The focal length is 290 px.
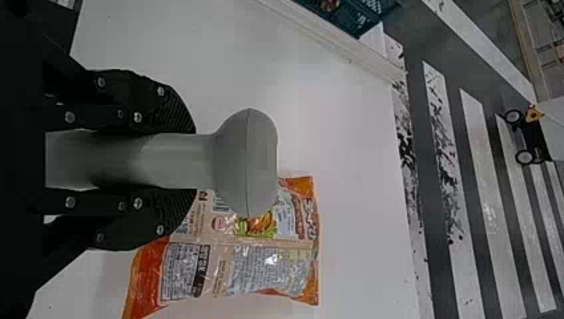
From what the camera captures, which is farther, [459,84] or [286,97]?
[459,84]

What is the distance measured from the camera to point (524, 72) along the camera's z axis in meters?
5.201

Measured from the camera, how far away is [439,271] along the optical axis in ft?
6.564

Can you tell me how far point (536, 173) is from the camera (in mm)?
4083

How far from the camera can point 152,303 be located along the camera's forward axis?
0.831ft

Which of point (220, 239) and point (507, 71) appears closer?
point (220, 239)

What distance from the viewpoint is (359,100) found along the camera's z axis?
1.970 feet

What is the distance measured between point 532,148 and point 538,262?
1399mm

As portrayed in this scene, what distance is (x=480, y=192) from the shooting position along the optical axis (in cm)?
275.2

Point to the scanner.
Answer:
(246, 160)

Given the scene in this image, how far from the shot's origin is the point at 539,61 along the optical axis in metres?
5.571

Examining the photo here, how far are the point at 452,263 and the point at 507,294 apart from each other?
95.0 centimetres

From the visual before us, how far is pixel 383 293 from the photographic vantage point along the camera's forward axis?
0.502 m

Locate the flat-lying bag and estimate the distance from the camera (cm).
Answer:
(266, 265), 31.0 cm

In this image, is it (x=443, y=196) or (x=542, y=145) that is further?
(x=542, y=145)

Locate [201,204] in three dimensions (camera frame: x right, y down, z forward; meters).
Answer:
(-0.083, 0.045, 0.281)

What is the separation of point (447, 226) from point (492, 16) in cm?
448.5

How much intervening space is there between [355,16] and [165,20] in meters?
0.401

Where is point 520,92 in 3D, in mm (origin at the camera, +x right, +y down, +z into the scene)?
(3848, -1085, 4704)
